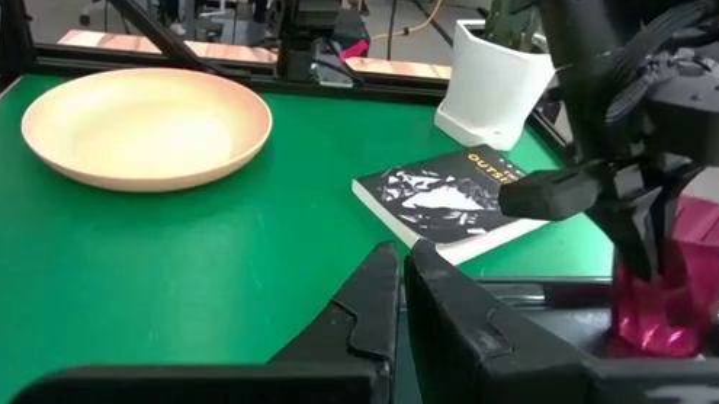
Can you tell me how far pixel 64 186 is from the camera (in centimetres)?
44.5

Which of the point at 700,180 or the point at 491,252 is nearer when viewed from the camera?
the point at 491,252

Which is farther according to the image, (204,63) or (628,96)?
(204,63)

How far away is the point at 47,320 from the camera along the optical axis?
0.332m

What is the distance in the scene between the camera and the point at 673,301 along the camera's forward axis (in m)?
0.332

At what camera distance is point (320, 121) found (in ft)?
2.021

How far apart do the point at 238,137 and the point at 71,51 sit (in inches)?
12.00

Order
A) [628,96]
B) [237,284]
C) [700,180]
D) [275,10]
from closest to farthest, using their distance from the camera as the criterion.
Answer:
[628,96] → [237,284] → [275,10] → [700,180]

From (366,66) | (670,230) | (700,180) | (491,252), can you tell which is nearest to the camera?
(670,230)

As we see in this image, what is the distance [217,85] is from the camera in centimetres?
60.5

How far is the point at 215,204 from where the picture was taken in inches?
17.99

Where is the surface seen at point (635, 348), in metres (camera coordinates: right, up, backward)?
(0.215, -0.114, -0.366)

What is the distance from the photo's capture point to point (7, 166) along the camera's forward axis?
1.496 ft

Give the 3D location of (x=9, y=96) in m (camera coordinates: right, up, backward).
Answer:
(-0.413, 0.124, -0.558)

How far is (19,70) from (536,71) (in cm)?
64.3

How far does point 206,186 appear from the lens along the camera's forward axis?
1.558 feet

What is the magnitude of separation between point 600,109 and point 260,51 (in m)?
0.575

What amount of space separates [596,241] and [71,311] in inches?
18.82

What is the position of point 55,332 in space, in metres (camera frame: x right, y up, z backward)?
(-0.207, -0.088, -0.326)

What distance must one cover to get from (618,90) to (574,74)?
28 mm

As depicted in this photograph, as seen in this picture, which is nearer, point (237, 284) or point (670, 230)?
point (670, 230)

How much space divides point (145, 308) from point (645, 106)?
357mm

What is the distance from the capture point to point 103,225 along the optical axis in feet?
1.348
